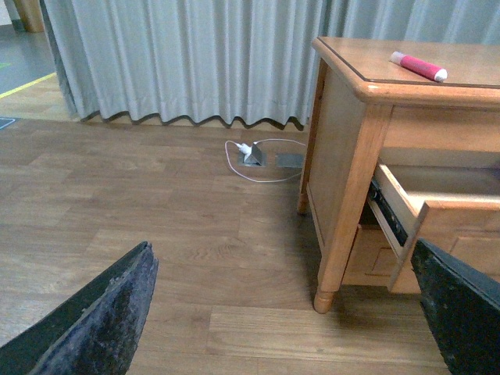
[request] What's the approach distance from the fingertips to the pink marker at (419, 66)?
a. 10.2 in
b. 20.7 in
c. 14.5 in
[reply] c
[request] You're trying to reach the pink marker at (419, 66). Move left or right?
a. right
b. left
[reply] a
